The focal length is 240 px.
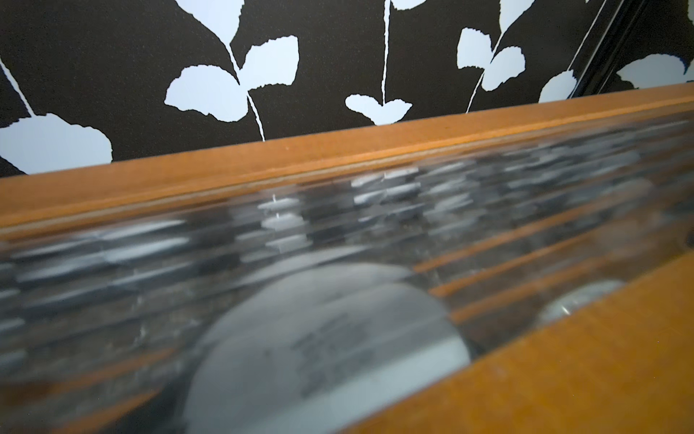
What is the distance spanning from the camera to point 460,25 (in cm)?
36.1

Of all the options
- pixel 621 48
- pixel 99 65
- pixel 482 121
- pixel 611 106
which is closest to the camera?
pixel 482 121

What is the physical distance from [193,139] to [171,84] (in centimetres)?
6.4

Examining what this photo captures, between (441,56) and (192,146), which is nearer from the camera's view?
(192,146)

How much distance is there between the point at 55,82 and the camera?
0.246m

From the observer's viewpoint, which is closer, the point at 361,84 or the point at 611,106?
the point at 611,106

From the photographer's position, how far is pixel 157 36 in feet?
0.833

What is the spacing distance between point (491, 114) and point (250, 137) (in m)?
0.310

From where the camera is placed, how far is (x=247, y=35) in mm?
280

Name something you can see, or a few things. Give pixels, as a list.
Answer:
- pale round lid (326,348)

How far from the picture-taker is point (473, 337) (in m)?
0.073

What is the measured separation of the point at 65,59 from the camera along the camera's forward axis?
23.9cm

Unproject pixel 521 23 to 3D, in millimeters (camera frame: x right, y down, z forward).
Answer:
(293, -284, 394)

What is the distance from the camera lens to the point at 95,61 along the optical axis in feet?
0.811

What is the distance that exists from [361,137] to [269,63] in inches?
10.74

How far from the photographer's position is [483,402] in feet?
0.203

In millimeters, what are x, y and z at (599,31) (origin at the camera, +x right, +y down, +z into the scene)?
(493, -318, 461)

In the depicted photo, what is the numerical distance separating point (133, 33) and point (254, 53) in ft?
0.384
